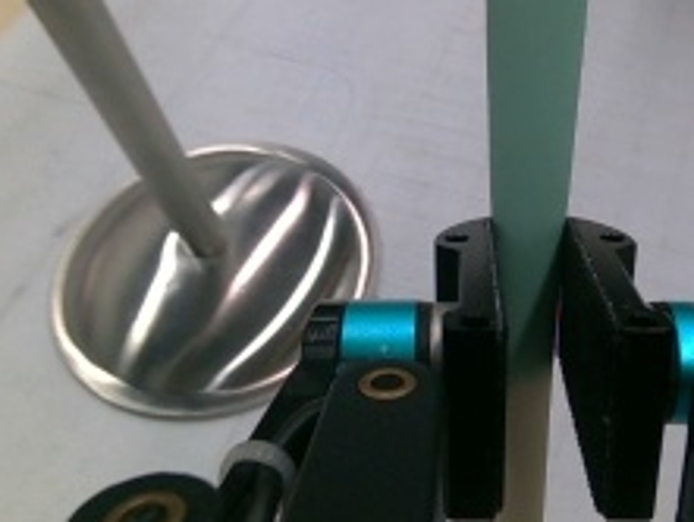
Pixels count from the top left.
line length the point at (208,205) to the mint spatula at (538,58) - 0.228 m
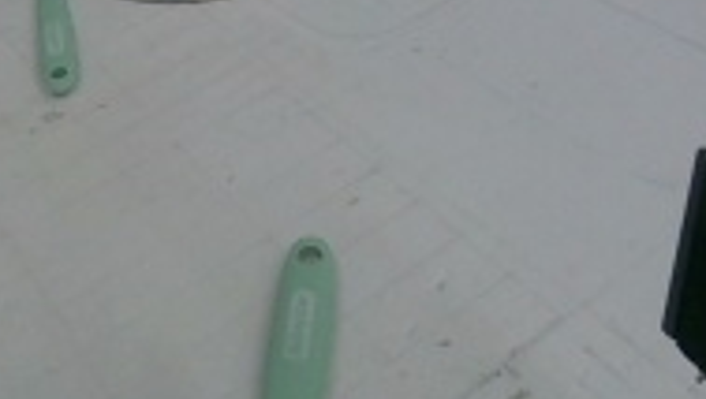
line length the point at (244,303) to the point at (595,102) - 0.148 m
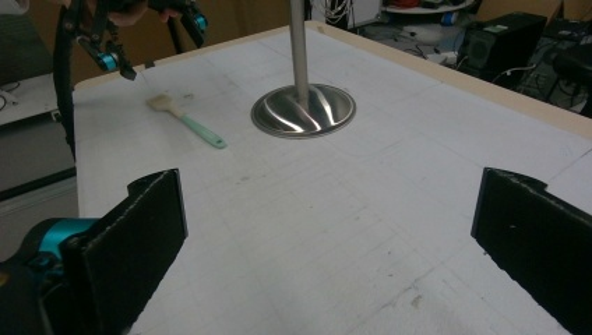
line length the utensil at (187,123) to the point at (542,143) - 0.433 m
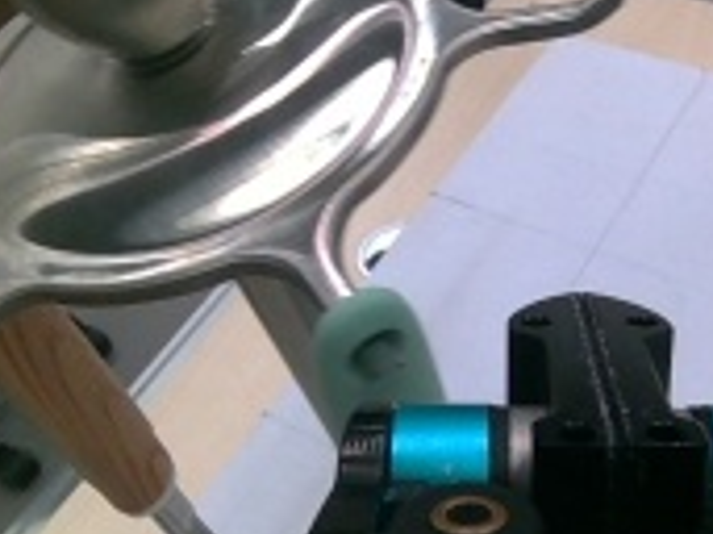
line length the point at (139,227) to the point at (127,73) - 0.024 m
